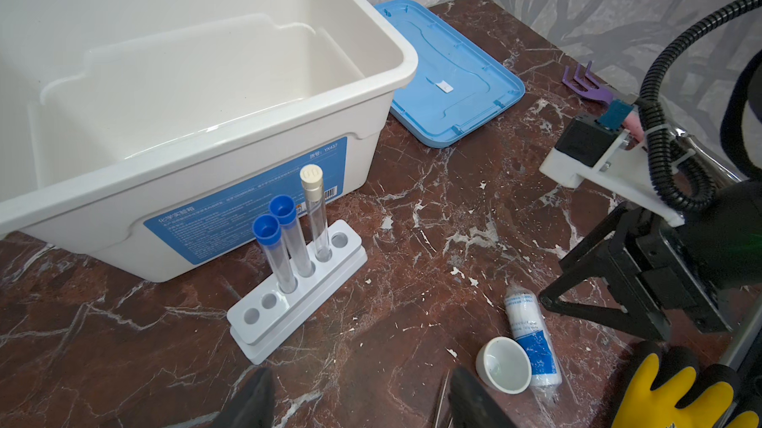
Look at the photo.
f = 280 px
[request] Which piece, left or right, would the small white blue-labelled bottle at (526, 319) land in if the picture were sliced top to bottom at a point between the small white blue-labelled bottle at (526, 319) and the white-capped tube at (312, 171)?
[reply] right
[request] If a gradient fades the image to black at its top edge, which of the small white blue-labelled bottle at (526, 319) or the white-capped tube at (312, 171) would be dimmed more?
[reply] the white-capped tube
[request] If the lens is focused on the white-capped tube at (312, 171), should I tell the photographer to turn the focus farther or nearer to sharpen the small white blue-labelled bottle at (526, 319)?
[reply] farther
[request] Passing an item from the spot of the white-capped tube at (312, 171) to the spot of the small white blue-labelled bottle at (526, 319), which image direction does it move: left or right?
[reply] right
